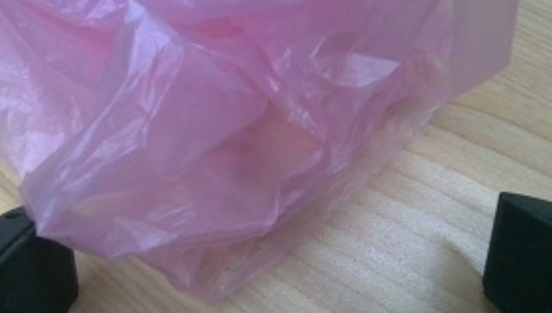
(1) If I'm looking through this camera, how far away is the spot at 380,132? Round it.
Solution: 0.10 m.
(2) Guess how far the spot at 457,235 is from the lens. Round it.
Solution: 0.10 m.
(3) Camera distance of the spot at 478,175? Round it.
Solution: 0.11 m.
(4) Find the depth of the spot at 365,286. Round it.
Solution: 0.09 m.
